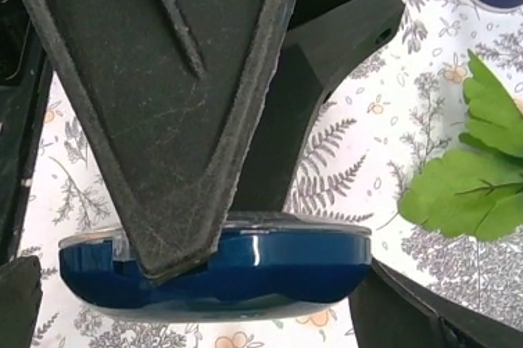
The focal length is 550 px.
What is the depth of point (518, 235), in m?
0.347
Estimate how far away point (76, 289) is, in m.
0.112
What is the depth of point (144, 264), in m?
0.092
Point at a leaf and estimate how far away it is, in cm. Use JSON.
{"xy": [480, 196], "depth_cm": 34.9}
